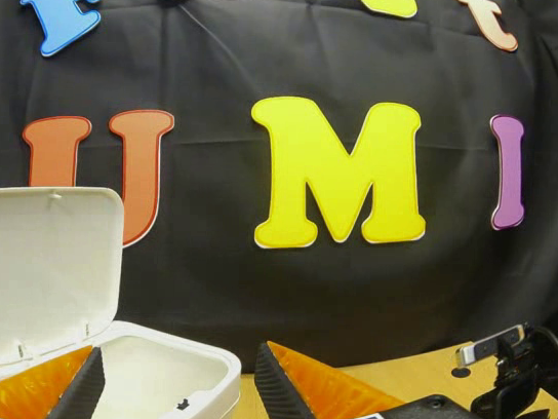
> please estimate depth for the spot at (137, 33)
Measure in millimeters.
536
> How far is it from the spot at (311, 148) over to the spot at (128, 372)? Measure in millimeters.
478
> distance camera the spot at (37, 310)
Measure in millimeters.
226
